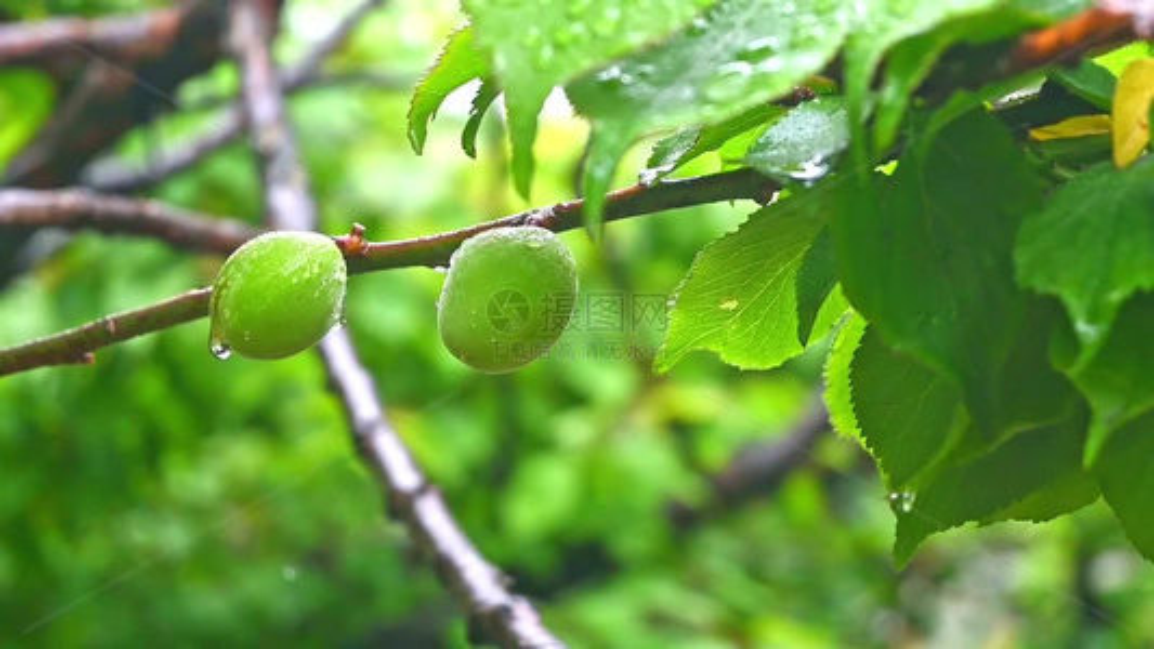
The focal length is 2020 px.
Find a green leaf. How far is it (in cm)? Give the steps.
Location: (942, 254)
Opposite edges: (940, 130), (981, 429)
Span in the image = √((981 − 940)² + (429 − 130)²) = 302 px
Physical span ≈ 5.8 cm
Depth = focal length × physical span ÷ span in the image = 2020 × 5.8 ÷ 302 = 38.8 cm
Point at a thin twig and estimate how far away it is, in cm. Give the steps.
Location: (572, 217)
Opposite edges: (351, 260), (776, 182)
Span in the image = √((776 − 351)² + (260 − 182)²) = 432 px
Physical span ≈ 9.0 cm
Depth = focal length × physical span ÷ span in the image = 2020 × 9.0 ÷ 432 = 42.1 cm
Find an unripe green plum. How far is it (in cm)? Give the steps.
Location: (507, 297)
Opposite edges: (462, 360), (553, 234)
Span in the image = √((553 − 462)² + (360 − 234)²) = 155 px
Physical span ≈ 3.3 cm
Depth = focal length × physical span ÷ span in the image = 2020 × 3.3 ÷ 155 = 43.0 cm
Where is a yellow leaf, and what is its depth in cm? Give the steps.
Location: (1072, 128)
Opposite edges: (1031, 135), (1109, 122)
Span in the image = √((1109 − 1031)² + (135 − 122)²) = 79 px
Physical span ≈ 1.6 cm
Depth = focal length × physical span ÷ span in the image = 2020 × 1.6 ÷ 79 = 40.9 cm
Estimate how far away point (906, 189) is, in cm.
39.2
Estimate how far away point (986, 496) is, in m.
0.445
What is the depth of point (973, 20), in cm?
34.3
